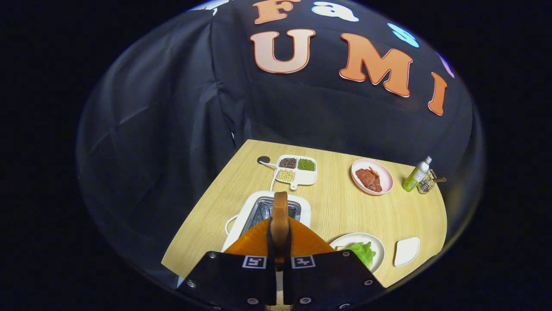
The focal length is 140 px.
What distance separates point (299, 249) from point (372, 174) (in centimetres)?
53.3

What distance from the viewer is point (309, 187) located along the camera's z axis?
0.476 metres

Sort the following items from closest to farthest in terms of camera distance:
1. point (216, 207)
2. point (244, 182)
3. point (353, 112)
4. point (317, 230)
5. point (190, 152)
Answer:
point (317, 230)
point (216, 207)
point (244, 182)
point (353, 112)
point (190, 152)

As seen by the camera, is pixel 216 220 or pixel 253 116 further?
pixel 253 116

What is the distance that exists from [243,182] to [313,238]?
427 mm

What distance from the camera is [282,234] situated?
0.102 meters

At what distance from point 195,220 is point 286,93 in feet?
2.499

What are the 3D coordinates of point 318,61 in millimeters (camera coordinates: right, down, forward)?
(180, -524, 471)

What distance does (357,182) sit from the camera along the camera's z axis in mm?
463

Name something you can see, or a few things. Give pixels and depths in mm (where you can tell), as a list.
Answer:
- toaster [302, 207]: 232 mm
- greens [363, 253]
- bread slice [280, 211]

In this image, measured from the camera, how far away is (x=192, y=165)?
0.738 meters

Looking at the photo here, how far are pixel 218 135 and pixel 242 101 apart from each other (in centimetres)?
29.5

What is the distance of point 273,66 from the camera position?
56.9cm

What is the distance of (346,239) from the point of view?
293 millimetres

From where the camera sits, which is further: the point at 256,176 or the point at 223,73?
the point at 223,73

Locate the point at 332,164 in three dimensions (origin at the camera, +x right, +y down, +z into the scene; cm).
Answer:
(22.8, 1.7, 58.4)

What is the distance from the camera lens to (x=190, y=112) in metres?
0.620

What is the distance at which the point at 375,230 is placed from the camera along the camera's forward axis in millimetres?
313
